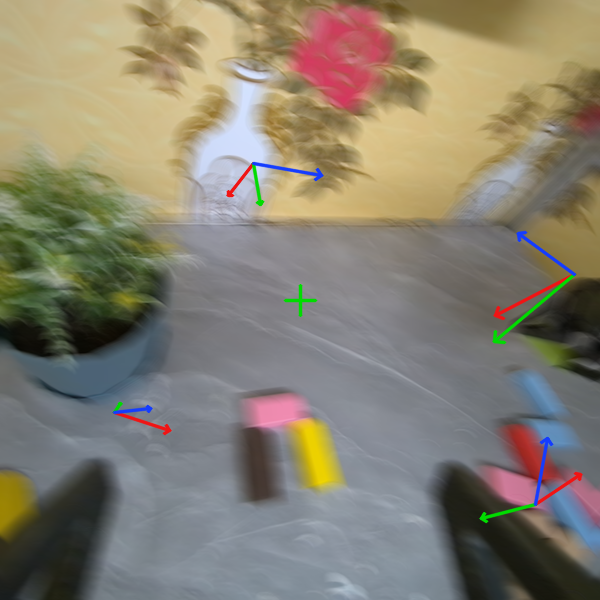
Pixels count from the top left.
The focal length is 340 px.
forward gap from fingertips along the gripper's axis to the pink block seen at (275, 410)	204 millimetres.
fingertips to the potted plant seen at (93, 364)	194 millimetres.
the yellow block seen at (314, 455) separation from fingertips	276 millimetres.
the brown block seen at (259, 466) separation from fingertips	256 millimetres.
